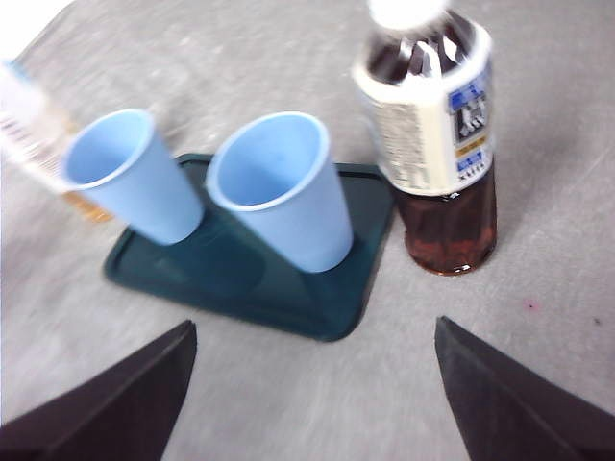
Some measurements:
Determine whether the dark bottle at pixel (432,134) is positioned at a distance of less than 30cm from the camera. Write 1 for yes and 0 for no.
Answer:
1
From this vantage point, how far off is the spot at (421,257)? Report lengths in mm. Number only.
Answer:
316
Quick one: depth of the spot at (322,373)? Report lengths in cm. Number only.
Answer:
30.5
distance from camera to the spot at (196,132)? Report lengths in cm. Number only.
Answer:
50.5
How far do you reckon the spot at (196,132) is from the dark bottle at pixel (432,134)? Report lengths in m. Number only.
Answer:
0.360
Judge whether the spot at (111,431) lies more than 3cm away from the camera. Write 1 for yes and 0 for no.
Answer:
1
